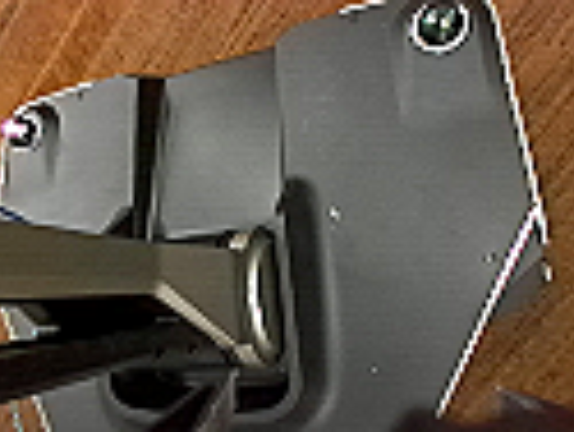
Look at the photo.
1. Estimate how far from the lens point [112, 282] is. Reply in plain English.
Depth: 0.256 metres.
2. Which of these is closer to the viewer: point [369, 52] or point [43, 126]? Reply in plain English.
That would be point [369, 52].
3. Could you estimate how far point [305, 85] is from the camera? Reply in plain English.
Depth: 0.443 metres.
